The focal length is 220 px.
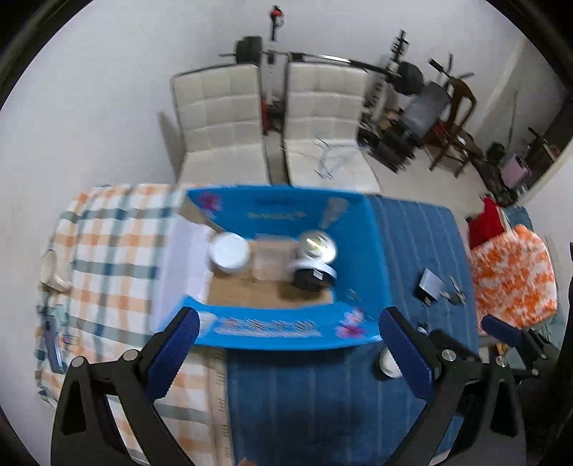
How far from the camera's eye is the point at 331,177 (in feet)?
3.134

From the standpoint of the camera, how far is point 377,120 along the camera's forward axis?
178.8cm

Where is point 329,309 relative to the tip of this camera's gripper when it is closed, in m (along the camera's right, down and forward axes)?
(0.074, 0.084, 0.248)

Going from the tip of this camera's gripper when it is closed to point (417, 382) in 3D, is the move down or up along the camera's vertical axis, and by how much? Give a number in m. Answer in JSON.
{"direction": "down", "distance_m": 0.021}

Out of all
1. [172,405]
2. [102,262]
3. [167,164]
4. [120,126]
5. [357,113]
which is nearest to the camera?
[172,405]

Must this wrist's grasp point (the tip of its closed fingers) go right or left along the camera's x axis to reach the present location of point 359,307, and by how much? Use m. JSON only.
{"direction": "right", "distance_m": 0.119}

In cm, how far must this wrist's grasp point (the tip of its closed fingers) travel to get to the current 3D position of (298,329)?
21.3

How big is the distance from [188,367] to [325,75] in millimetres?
1158

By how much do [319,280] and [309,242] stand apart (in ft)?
0.241

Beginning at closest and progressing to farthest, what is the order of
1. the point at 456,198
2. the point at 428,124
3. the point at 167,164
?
1. the point at 167,164
2. the point at 428,124
3. the point at 456,198

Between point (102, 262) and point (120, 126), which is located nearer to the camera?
point (102, 262)

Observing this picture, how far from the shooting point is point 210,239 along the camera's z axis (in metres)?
0.420

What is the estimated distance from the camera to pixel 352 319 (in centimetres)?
33.4

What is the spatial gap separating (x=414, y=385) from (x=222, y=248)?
1.231 feet

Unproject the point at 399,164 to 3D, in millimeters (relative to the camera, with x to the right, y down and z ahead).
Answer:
(925, -652, 1583)

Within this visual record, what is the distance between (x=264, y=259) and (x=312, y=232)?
0.367 feet

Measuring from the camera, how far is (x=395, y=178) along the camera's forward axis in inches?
63.14

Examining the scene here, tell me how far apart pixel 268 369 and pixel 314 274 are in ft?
0.629

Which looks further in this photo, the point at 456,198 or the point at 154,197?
the point at 456,198

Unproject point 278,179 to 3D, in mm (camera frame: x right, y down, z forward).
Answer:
(-55, -359, 1199)

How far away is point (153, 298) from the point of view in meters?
0.382

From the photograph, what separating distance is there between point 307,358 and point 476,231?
1842mm

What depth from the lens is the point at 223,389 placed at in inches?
12.64

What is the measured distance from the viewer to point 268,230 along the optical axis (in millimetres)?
439

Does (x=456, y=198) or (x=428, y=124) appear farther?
(x=456, y=198)

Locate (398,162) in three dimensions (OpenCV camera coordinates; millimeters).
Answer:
(915, -667, 1573)

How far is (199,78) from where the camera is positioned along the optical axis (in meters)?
0.708
